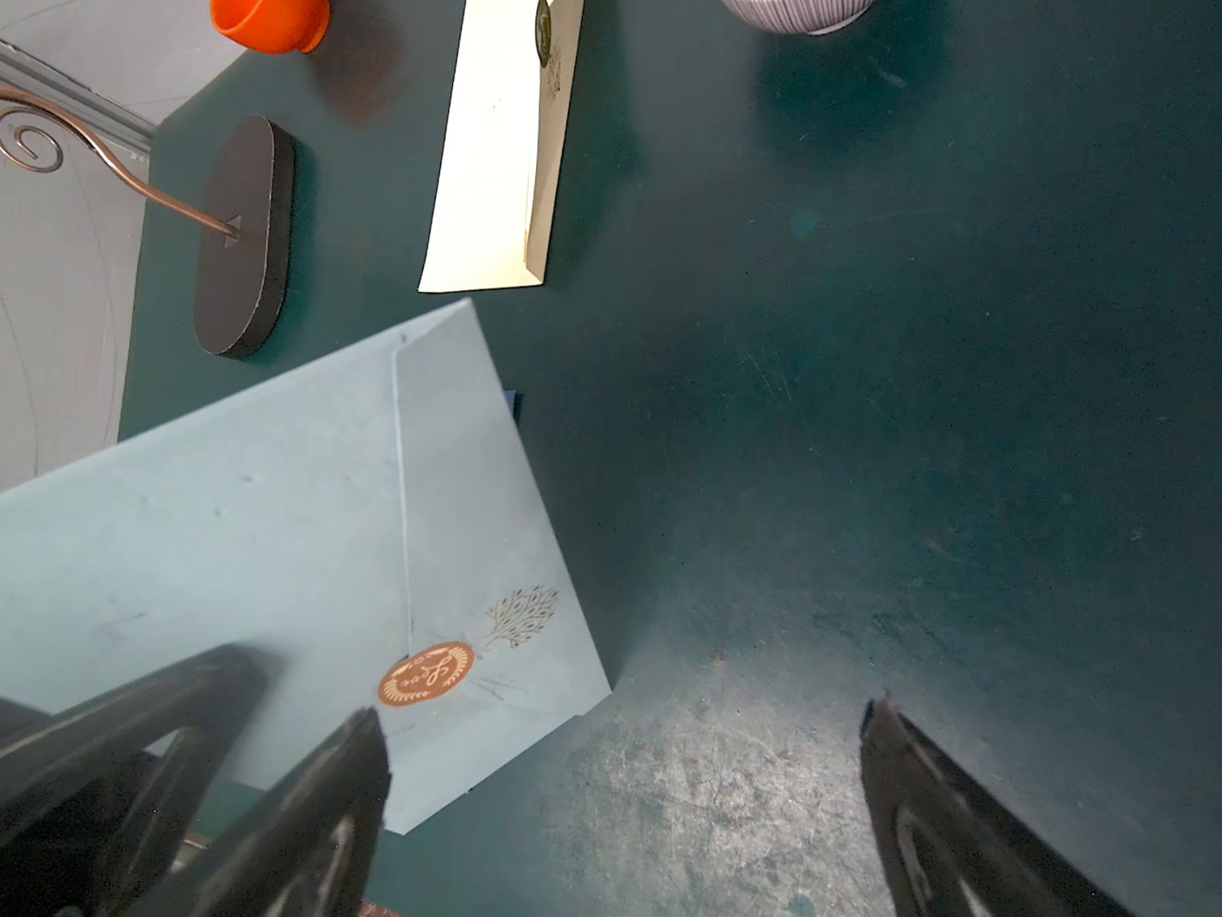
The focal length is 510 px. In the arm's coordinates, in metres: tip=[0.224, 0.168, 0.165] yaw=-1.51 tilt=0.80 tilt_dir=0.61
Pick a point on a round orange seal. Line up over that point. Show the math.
Round orange seal: pixel (427, 675)
Going straight down, the gripper lands at: (780, 635)
Offset right in the image ~ -0.092 m
Offset up in the image ~ -0.005 m
Image right, in the arm's axes = (cos(yaw), sin(yaw)) = (cos(-1.51), sin(-1.51)) = (0.061, -0.998)
Image up, in the arm's axes = (-sin(yaw), cos(yaw)) = (0.998, 0.061)
Move = offset right * image right + offset up * image up = -0.092 * (0.061, -0.998) + (-0.005) * (0.998, 0.061) = (-0.011, 0.092) m
Target = tip + move = (0.224, 0.168) + (-0.011, 0.092) = (0.213, 0.260) m
Length of the move = sqrt((-0.011)**2 + 0.092**2) = 0.093 m
Already lined up (within 0.02 m)? 0.093 >= 0.02, so no
